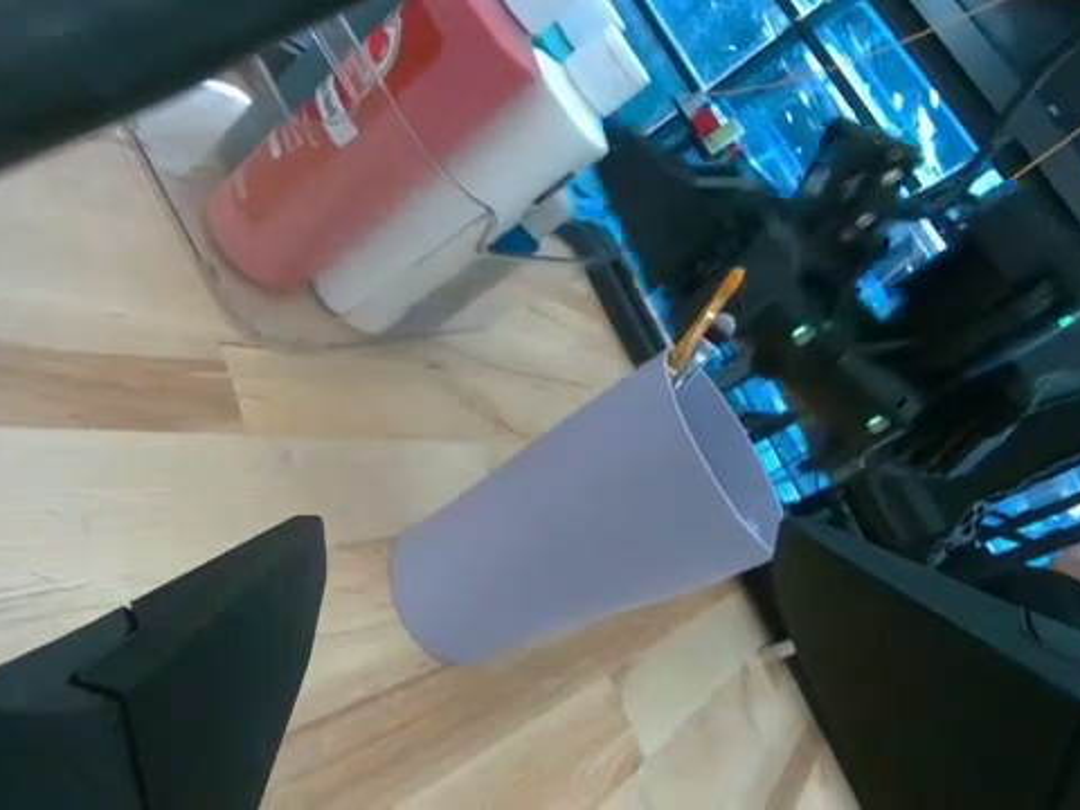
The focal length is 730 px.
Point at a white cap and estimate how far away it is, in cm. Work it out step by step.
Position in the image: (608, 70)
Edges: (581, 89), (633, 53)
Apparent size = √((633 - 581)² + (89 - 53)²) = 63 px
Actual size ≈ 2.3 cm
Depth = focal length · actual size / apparent size = 730 · 2.3 / 63 = 26.7 cm
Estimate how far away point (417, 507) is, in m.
0.315
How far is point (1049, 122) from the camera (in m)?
3.850
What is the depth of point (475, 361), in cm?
42.8
